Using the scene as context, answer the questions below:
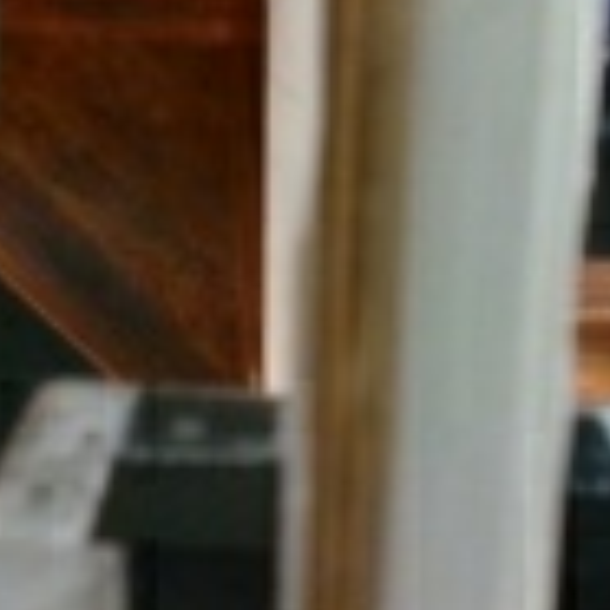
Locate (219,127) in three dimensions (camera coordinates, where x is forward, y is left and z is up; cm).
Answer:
(35.7, 3.0, 6.3)

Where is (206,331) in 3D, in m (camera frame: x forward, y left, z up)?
(0.342, 0.034, -0.009)

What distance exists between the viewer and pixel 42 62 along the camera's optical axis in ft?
1.15

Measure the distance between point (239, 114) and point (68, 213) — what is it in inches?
2.73

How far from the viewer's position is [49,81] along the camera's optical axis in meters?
0.35

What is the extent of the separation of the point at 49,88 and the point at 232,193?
0.07m

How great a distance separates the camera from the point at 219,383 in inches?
13.27

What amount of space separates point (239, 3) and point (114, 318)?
0.11 metres

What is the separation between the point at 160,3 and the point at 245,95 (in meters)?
0.04

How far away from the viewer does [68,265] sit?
1.119 ft

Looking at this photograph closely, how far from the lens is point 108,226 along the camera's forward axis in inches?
13.58

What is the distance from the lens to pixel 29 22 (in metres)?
0.35

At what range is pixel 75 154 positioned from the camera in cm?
34.7

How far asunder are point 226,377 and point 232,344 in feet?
0.04

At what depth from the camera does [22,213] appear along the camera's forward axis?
13.49 inches

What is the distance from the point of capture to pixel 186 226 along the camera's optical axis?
0.35m

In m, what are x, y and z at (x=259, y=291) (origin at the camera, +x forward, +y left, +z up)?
(0.304, 0.014, 0.004)

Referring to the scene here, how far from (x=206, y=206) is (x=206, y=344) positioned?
0.05m
